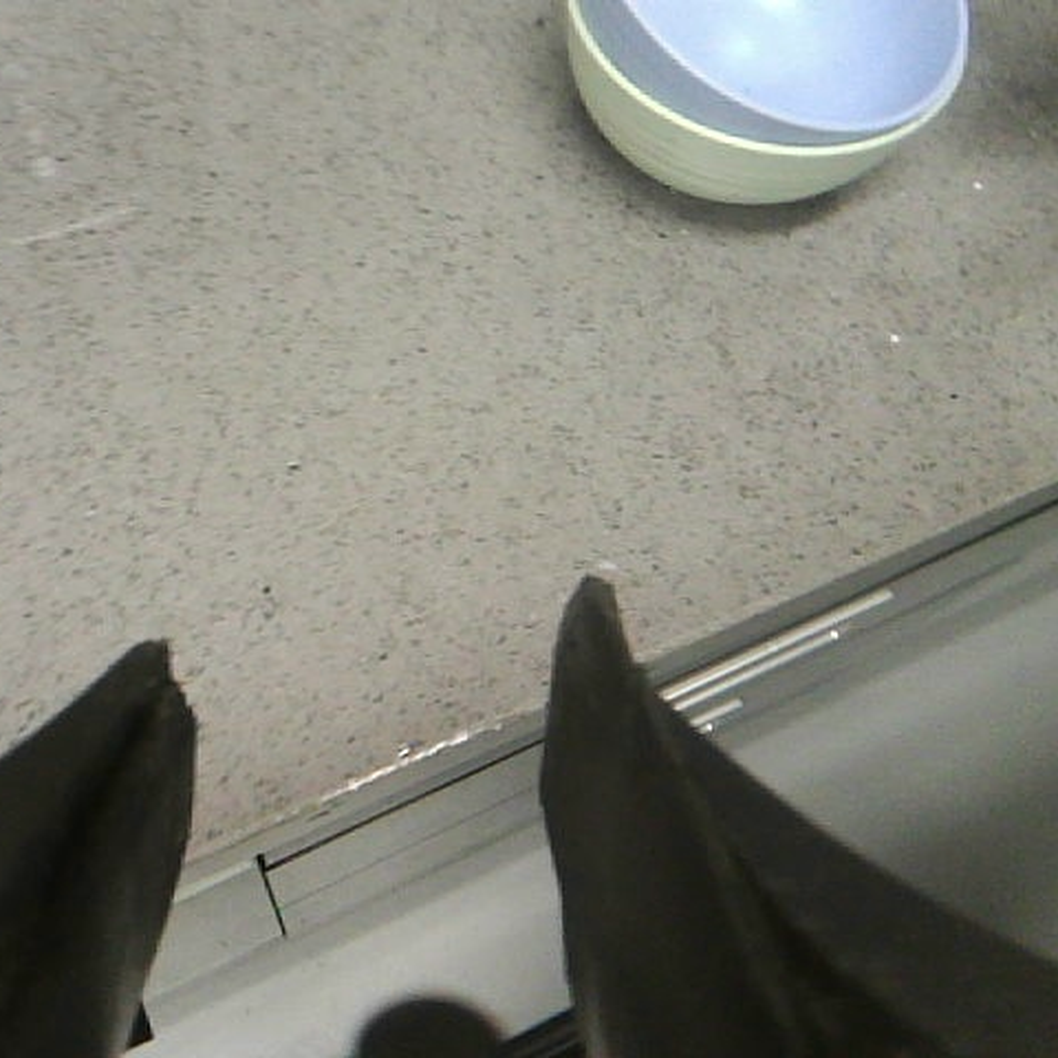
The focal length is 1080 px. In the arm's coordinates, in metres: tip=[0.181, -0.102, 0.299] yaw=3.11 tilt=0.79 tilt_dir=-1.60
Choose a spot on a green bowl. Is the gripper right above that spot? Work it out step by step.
Green bowl: pixel (706, 164)
Going straight down, the gripper lands at: (365, 907)
Gap right in the image ≈ 0.102 m
Gap up in the image ≈ 0.221 m
Image right, in the arm's axes = (cos(yaw), sin(yaw)) = (cos(3.11), sin(3.11)) = (-1.000, 0.032)
Image up, in the arm's axes = (-sin(yaw), cos(yaw)) = (-0.032, -1.000)
Move = gap right * image right + gap up * image up = 0.102 * (-1.000, 0.032) + 0.221 * (-0.032, -1.000) = (-0.109, -0.218) m
Goal = tip + move = (0.181, -0.102) + (-0.109, -0.218) = (0.072, -0.320) m
Distance to move = sqrt((-0.109)^2 + (-0.218)^2) = 0.244 m
Lined up (within 0.02 m)? 0.244 >= 0.02, so no
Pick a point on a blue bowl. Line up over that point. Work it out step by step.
Blue bowl: pixel (770, 71)
Going straight down, the gripper lands at: (365, 907)
Gap right in the image ≈ 0.145 m
Gap up in the image ≈ 0.299 m
Image right, in the arm's axes = (cos(yaw), sin(yaw)) = (cos(3.11), sin(3.11)) = (-1.000, 0.032)
Image up, in the arm's axes = (-sin(yaw), cos(yaw)) = (-0.032, -1.000)
Move = gap right * image right + gap up * image up = 0.145 * (-1.000, 0.032) + 0.299 * (-0.032, -1.000) = (-0.155, -0.294) m
Goal = tip + move = (0.181, -0.102) + (-0.155, -0.294) = (0.026, -0.396) m
Distance to move = sqrt((-0.155)^2 + (-0.294)^2) = 0.332 m
Lined up before moving (within 0.02 m)? 0.332 >= 0.02, so no
